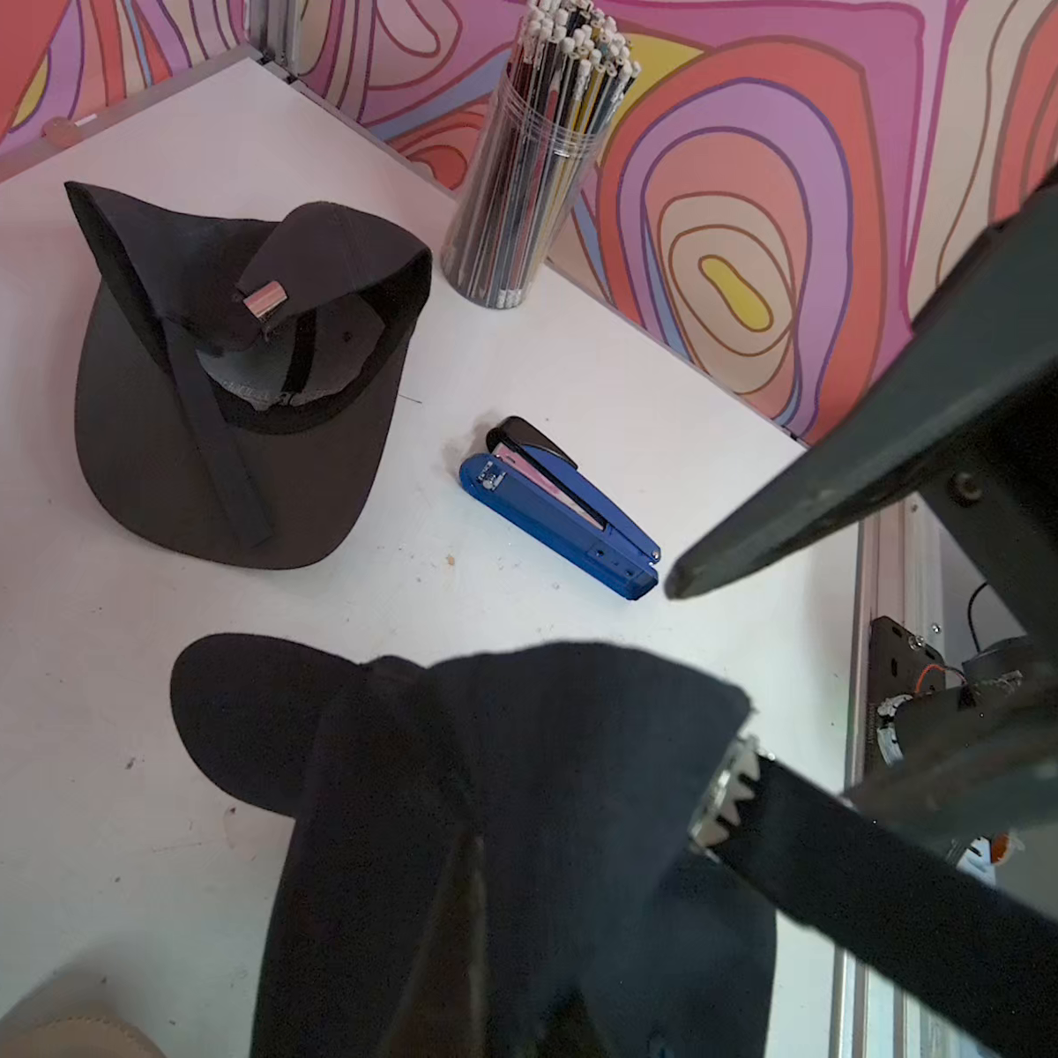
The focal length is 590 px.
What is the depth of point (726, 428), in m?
0.56
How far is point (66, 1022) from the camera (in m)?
0.23
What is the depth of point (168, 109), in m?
0.49
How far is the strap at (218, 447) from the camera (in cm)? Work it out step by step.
True size ~ 13.2 cm
Edge pixels: (164, 320), (259, 544)
Size in pixels = sqrt((259 - 164)**2 + (544 - 320)**2) = 243 px
Distance = focal length * true size / size in pixels = 590 * 13.2 / 243 = 32.0 cm
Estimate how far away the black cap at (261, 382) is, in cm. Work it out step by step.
True size ~ 17.3 cm
Edge pixels: (80, 368), (397, 393)
Size in pixels = sqrt((397 - 80)**2 + (393 - 368)**2) = 318 px
Distance = focal length * true size / size in pixels = 590 * 17.3 / 318 = 32.1 cm
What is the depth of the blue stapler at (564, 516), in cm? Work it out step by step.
True size ~ 5.1 cm
Edge pixels: (544, 542), (591, 484)
Size in pixels = sqrt((591 - 544)**2 + (542 - 484)**2) = 75 px
Distance = focal length * true size / size in pixels = 590 * 5.1 / 75 = 40.1 cm
